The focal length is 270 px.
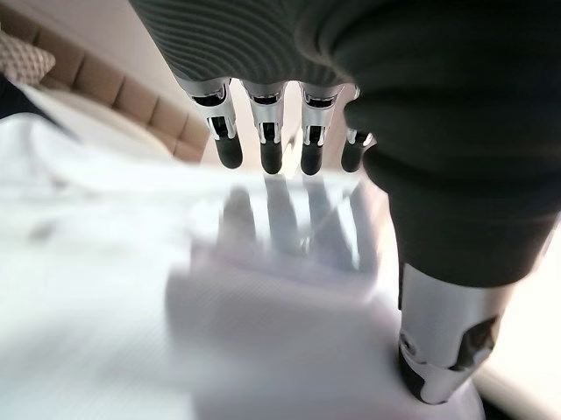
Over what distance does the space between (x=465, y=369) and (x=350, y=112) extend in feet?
0.267

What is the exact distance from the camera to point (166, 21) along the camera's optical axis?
68mm

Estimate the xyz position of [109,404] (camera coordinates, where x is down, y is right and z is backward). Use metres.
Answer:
(0.058, -0.058, -0.088)

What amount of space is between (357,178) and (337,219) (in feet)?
0.098

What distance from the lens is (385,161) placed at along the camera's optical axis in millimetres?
63

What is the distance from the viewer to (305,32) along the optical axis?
57 mm

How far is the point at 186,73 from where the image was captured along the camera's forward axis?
9.2cm

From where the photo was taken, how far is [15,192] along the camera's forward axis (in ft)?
0.515

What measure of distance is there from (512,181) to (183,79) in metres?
0.101

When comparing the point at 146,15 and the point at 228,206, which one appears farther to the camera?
the point at 228,206

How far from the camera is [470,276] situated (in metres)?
0.064

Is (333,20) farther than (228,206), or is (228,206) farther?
(228,206)

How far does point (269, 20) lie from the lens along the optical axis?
61 mm

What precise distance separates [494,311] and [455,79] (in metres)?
0.059

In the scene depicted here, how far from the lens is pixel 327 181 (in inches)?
7.11

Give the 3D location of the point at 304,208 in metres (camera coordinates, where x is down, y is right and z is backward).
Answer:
(-0.010, 0.010, -0.164)

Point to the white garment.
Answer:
[176, 288]
